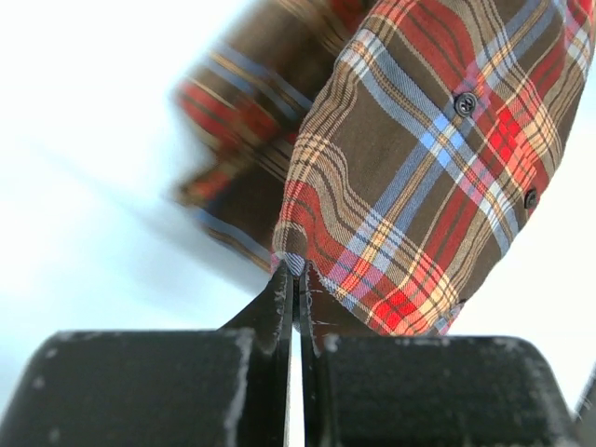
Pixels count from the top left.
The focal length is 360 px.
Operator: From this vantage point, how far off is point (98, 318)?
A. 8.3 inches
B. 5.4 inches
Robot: A.
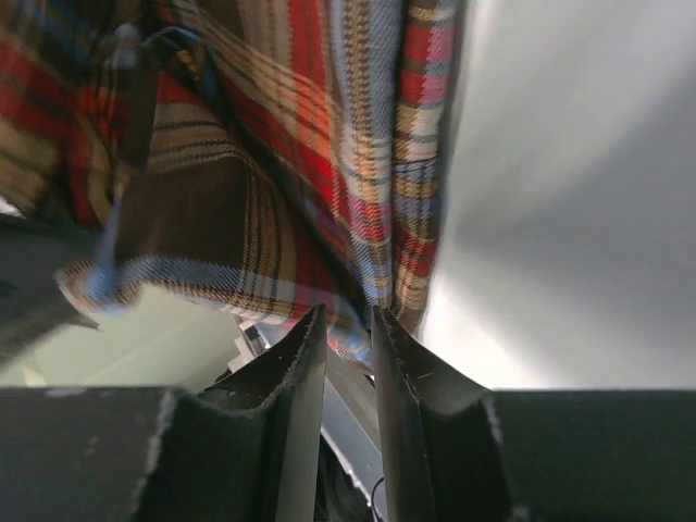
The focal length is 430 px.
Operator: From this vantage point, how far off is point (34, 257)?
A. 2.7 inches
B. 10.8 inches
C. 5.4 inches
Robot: C.
